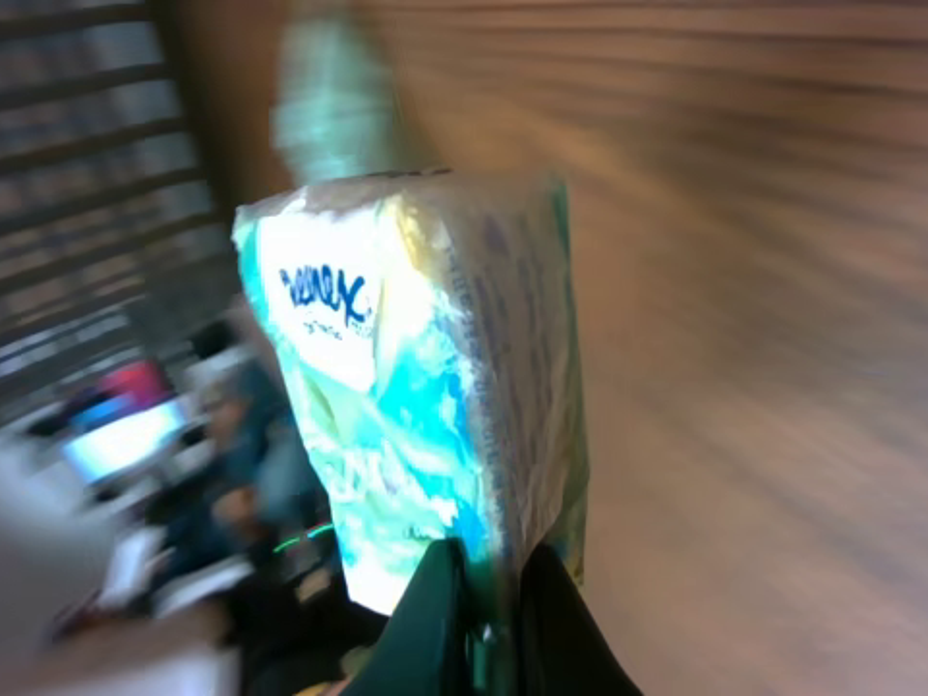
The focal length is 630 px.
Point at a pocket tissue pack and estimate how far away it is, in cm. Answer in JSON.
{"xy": [406, 269], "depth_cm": 7.4}
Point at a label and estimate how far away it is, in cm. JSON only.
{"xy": [316, 248], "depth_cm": 8.5}
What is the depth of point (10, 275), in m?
0.421
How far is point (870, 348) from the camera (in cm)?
12.9
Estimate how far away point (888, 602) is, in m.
0.151
